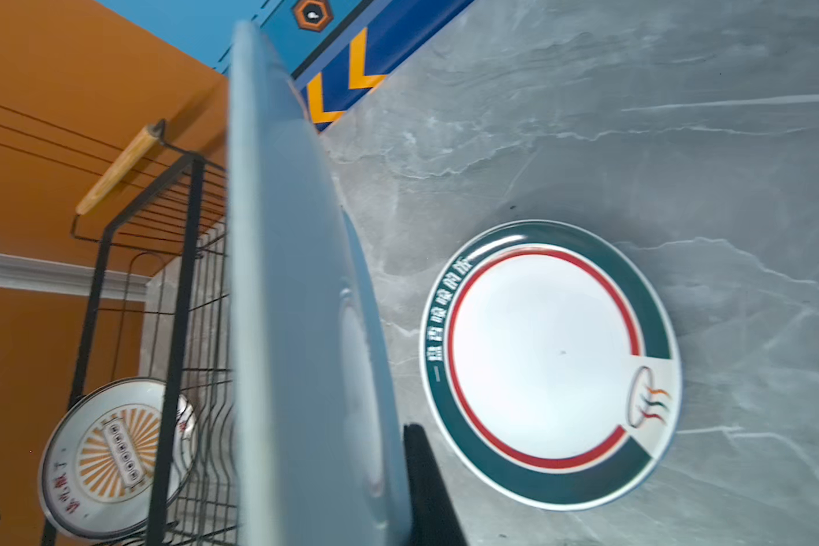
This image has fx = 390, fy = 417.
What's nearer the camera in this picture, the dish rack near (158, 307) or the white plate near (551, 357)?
The white plate.

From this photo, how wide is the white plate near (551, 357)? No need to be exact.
About 0.18 meters.

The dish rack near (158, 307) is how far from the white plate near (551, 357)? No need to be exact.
About 0.78 meters.

